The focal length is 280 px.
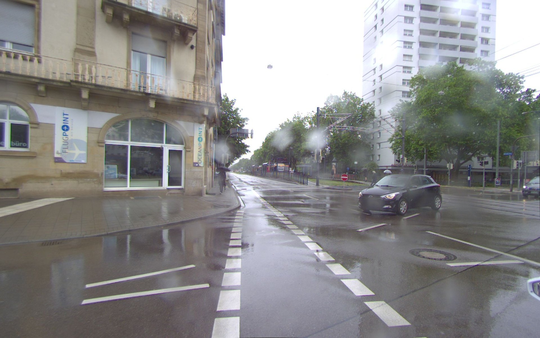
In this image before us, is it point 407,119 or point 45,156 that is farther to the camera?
point 407,119

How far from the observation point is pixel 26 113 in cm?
1113

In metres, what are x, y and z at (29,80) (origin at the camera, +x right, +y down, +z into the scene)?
(-9.45, -3.40, 10.81)

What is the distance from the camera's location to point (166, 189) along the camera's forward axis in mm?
14225

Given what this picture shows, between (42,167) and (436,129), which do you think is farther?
(436,129)

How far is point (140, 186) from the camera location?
13.5m

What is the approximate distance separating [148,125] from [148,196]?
3.36 m

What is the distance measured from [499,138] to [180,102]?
1845 inches

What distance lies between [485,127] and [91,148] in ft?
168

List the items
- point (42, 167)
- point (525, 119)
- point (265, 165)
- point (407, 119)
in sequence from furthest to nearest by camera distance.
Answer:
1. point (265, 165)
2. point (407, 119)
3. point (525, 119)
4. point (42, 167)

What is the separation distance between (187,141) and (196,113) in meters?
1.52

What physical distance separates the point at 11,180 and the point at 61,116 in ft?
9.85

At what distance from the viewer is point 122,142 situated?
513 inches

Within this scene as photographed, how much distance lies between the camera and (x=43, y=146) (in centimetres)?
1125

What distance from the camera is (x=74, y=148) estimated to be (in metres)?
11.8

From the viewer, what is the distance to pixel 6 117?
10793 millimetres

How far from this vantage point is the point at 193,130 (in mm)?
14660

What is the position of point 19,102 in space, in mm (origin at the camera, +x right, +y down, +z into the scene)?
(-9847, -2564, 10814)

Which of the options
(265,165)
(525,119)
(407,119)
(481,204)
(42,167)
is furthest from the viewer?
(265,165)

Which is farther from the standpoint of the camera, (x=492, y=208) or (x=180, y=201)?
(x=180, y=201)

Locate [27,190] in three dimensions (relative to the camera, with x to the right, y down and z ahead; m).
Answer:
(-9.72, 0.74, 10.98)

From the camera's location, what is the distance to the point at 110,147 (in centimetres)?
1280

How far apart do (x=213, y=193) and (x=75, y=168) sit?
732 cm
